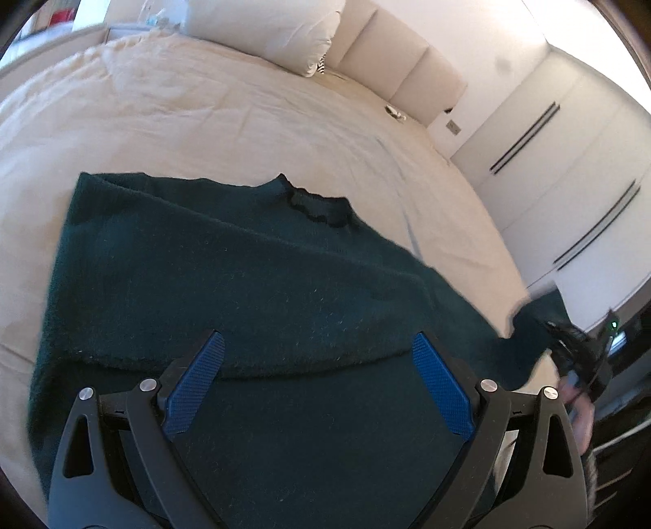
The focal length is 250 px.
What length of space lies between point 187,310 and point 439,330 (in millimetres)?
287

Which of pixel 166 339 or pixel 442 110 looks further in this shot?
pixel 442 110

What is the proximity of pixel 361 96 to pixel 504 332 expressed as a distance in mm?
1365

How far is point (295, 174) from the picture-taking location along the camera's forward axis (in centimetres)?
37.0

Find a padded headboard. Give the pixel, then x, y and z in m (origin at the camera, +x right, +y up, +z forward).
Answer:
(402, 68), at (0.644, 1.488, 1.434)

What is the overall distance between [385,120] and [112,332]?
126.9 centimetres

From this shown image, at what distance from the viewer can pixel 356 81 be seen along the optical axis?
57.24 inches

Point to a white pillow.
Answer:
[268, 29]

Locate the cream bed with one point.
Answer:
(203, 121)

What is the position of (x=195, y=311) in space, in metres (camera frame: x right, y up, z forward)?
(-0.084, -0.033, 0.157)

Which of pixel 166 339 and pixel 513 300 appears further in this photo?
pixel 513 300

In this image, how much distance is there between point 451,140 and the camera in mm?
2262

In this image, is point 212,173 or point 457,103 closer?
point 212,173

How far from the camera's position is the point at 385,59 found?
4.467 feet

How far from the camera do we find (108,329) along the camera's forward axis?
0.114 metres

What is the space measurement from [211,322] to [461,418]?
0.509ft

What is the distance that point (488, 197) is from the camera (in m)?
1.999

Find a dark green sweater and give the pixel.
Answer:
(252,293)

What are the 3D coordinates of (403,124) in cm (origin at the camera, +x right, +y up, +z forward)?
(51.1, 83.9, 130.4)

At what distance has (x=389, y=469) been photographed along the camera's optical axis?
0.501 feet

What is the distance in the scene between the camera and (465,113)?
6.427ft
